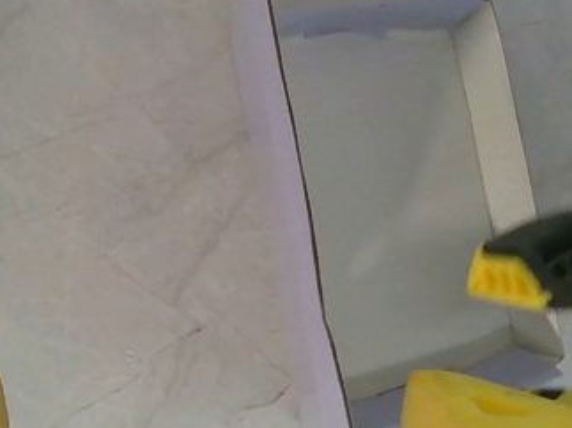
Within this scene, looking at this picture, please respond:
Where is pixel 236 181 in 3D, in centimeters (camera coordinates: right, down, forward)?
(-2.5, -1.7, 34.8)

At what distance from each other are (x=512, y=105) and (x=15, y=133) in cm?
26.7

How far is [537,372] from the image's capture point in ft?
1.28

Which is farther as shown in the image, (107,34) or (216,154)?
(216,154)

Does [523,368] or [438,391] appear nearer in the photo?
[438,391]

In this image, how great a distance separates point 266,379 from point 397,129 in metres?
0.15

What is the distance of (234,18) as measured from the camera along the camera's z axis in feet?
1.14

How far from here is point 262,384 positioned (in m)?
0.35

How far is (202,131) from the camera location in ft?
1.12

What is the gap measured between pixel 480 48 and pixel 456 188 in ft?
0.26

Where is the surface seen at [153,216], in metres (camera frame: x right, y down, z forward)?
(-0.064, 0.001, 0.331)

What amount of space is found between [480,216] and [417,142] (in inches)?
2.23

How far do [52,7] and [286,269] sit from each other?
17.2cm

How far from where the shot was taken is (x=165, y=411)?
33.4 cm

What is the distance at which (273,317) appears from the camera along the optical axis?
355mm

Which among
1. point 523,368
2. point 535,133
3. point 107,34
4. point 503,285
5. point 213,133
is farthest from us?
point 535,133

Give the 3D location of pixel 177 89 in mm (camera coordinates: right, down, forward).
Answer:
(-53, -62, 336)

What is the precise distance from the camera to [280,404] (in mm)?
357

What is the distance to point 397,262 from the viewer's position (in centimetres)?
38.4

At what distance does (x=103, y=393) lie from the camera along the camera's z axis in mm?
322

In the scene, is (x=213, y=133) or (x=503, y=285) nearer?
(x=503, y=285)

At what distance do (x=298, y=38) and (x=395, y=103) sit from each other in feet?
0.21

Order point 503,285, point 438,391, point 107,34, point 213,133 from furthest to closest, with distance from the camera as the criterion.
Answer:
point 213,133, point 107,34, point 503,285, point 438,391
